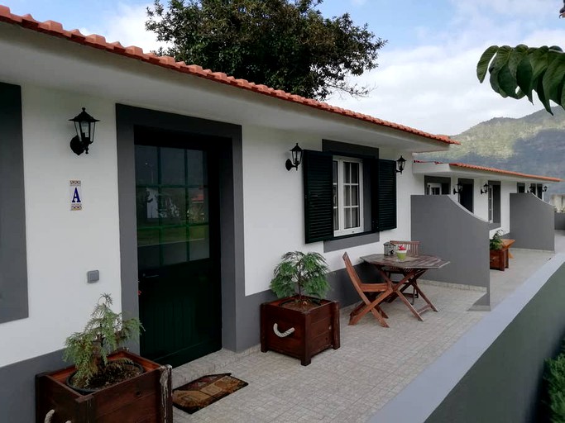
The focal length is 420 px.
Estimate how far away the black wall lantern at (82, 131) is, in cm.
344.1
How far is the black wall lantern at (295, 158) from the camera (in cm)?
577.0
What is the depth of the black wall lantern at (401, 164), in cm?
829.3
